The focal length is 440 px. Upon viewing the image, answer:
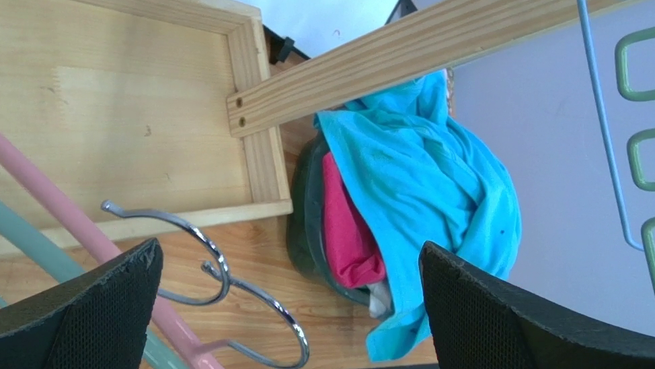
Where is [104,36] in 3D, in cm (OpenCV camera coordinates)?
(-21.0, -13.9, 39.5)

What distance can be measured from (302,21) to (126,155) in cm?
29.4

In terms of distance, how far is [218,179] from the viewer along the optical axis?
0.467 meters

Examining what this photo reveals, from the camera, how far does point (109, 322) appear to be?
0.330 ft

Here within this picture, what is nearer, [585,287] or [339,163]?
[339,163]

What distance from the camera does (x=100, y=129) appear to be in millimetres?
377

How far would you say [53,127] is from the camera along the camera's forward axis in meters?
0.346

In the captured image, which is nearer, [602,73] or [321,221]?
[321,221]

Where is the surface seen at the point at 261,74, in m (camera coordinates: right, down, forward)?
(-0.074, -0.123, 0.487)

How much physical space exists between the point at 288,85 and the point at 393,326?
0.308 metres

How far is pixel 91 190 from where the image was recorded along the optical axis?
0.361 m

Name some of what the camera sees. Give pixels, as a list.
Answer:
- pink hanger (58, 211)

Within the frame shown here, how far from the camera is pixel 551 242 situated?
855mm

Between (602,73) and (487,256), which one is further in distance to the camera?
(602,73)

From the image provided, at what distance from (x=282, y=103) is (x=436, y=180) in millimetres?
184

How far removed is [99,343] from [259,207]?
0.350 m

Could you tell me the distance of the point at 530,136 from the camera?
3.071ft

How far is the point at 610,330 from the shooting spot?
0.083 m
